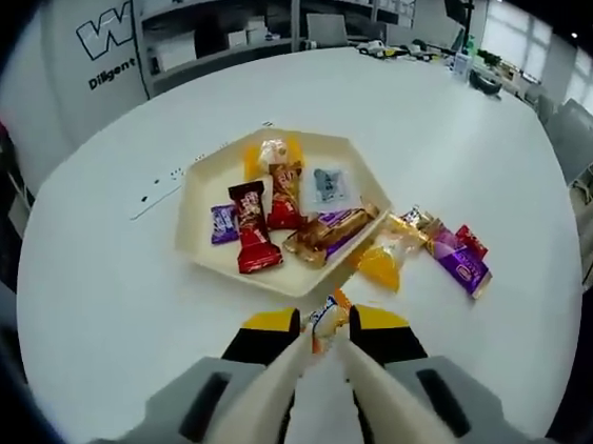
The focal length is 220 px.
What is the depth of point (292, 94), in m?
0.445
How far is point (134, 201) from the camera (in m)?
0.226
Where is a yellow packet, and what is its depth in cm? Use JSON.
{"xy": [274, 152], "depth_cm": 24.7}
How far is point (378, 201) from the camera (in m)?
0.207
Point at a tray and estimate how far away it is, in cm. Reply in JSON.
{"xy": [209, 178], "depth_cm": 23.9}
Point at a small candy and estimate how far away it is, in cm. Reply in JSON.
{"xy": [258, 255], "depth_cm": 17.5}
